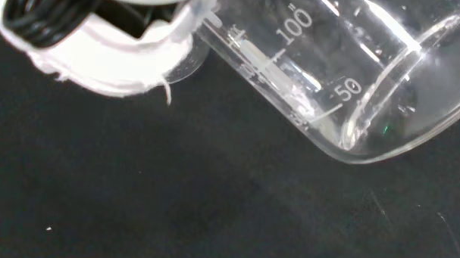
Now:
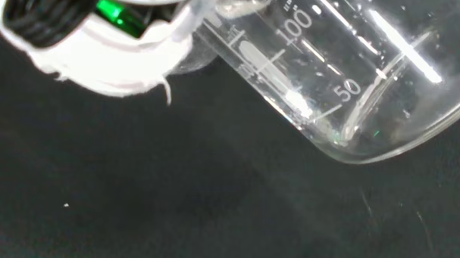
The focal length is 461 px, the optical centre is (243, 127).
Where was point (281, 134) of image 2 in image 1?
[277, 137]
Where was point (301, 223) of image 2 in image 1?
[307, 232]
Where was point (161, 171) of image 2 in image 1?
[149, 185]
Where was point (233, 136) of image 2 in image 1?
[225, 143]
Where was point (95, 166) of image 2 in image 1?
[78, 185]
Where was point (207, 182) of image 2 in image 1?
[199, 194]
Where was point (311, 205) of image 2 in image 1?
[316, 212]
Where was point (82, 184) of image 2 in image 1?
[64, 204]
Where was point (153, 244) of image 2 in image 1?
out of view
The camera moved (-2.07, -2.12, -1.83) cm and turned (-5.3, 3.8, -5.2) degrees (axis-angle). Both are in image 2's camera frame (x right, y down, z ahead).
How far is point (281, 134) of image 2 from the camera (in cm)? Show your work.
Same point in image 1: (277, 137)
Lens distortion: small
Corrected for the turn = (277, 137) rotated by (5.3, -3.8, 5.2) degrees = (247, 96)
Shift in y = 96 - 134 = -38 px
Pixels from centre = 96 - 127 = -31 px
Depth = (focal length × move down - pixels from centre × move ahead) / shift = (461 × (-2.12) - (-31) × (-1.83)) / (-38) = (-977.32 - 56.73) / (-38) = -1034.05 / (-38) = 27.2 cm
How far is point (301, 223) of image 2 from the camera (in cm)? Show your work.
Same point in image 1: (307, 232)
Lens distortion: small
Corrected for the turn = (307, 232) rotated by (5.3, -3.8, 5.2) degrees = (268, 191)
Shift in x = 268 - 301 = -33 px
Pixels from centre = 268 - 243 = 25 px
Depth = (focal length × move right - pixels from centre × move ahead) / shift = (461 × (-2.07) - 25 × (-1.83)) / (-33) = (-954.27 - (-45.75)) / (-33) = -908.52 / (-33) = 27.5 cm
